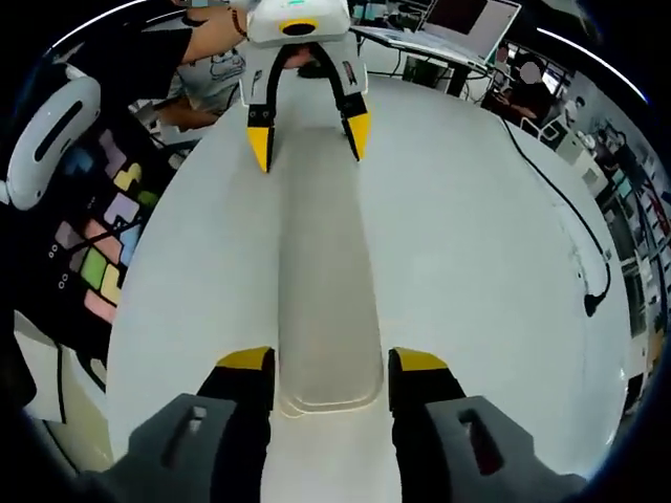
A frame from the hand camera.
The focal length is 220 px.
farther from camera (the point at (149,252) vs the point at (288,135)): the point at (288,135)
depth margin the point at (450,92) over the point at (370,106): 19 cm
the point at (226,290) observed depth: 15 cm
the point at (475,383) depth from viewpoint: 12 cm
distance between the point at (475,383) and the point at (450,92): 75 cm
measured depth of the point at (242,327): 14 cm
